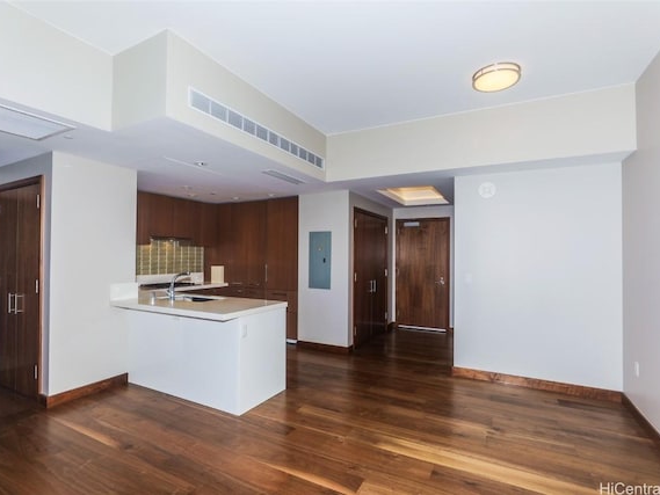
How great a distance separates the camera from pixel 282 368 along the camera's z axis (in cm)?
369

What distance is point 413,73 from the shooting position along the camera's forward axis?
290 cm

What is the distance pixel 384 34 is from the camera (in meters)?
2.38

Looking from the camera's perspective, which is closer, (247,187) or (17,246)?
(17,246)

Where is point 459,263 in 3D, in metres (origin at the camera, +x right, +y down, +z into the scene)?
(1.60, 0.20, 4.22)

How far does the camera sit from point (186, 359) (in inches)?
134

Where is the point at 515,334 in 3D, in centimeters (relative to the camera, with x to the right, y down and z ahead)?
(213, 100, 395)

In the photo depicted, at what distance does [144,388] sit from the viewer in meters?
3.64

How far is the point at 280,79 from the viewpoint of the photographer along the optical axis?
2986mm

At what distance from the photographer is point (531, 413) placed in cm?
322

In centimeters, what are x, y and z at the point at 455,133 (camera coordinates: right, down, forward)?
(136, -124, 373)

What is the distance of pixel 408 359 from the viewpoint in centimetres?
484

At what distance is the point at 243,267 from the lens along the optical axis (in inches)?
242

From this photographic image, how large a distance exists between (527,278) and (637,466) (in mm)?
1900

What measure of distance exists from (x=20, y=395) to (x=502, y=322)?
5280 mm

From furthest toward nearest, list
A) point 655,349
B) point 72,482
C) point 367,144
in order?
point 367,144, point 655,349, point 72,482

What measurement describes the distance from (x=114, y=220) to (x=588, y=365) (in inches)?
210

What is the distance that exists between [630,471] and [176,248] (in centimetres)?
624

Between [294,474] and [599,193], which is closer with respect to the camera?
[294,474]

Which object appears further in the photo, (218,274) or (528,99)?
(218,274)

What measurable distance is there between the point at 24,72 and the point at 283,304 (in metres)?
2.77

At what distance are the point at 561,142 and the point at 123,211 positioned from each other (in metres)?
4.65

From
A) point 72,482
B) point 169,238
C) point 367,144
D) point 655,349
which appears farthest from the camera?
point 169,238
